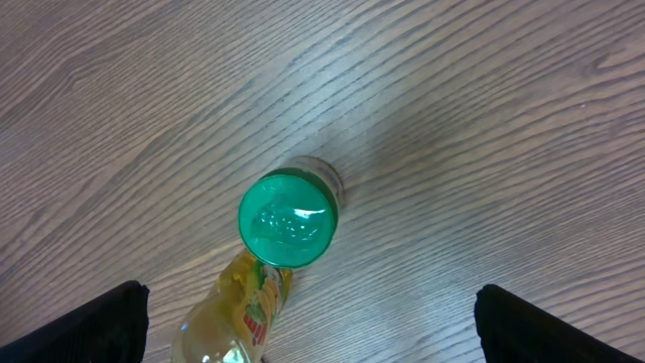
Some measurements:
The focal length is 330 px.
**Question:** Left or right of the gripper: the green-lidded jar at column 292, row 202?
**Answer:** Left!

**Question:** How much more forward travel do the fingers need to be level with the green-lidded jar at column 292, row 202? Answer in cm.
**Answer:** 11.2 cm ahead.

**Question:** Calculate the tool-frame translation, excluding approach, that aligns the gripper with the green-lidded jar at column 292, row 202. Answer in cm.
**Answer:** Move 1.8 cm left and 2.9 cm down.

